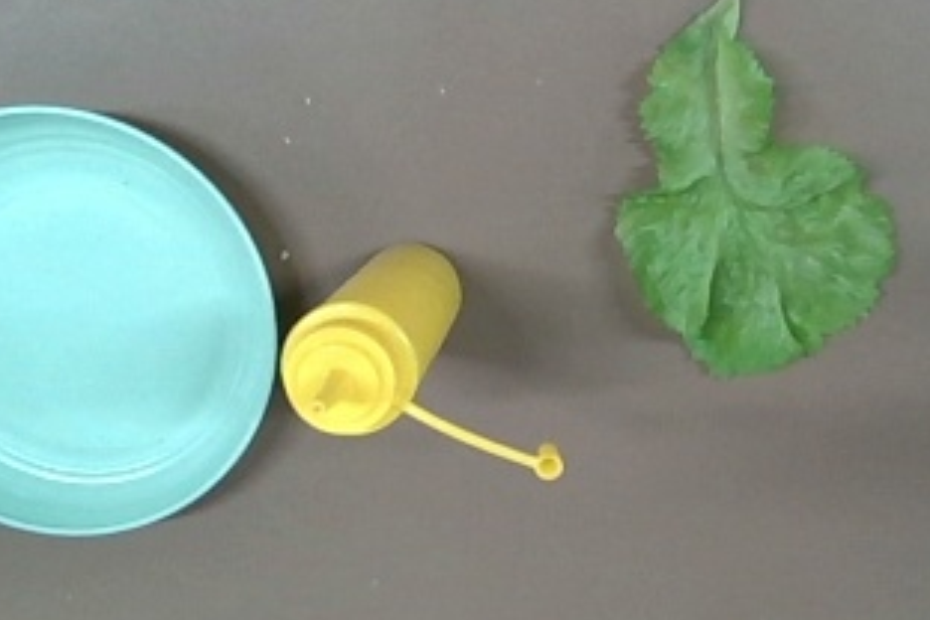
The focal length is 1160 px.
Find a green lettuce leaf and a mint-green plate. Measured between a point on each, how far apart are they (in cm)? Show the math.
Green lettuce leaf: pixel (758, 248), depth ≈ 52.4 cm
Mint-green plate: pixel (58, 332), depth ≈ 53.5 cm
Gap across the image ≈ 32.6 cm
Depth gap = 53.5 - 52.4 = 1.1 cm
Straight-line distance = sqrt(gap across the image^2 + depth gap^2) = sqrt(32.6^2 + 1.1^2) = 32.6 cm
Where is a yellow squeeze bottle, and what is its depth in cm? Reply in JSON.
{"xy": [356, 362], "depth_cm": 38.6}
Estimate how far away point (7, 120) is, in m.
0.500
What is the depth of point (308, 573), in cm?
56.5
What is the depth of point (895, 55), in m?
0.517
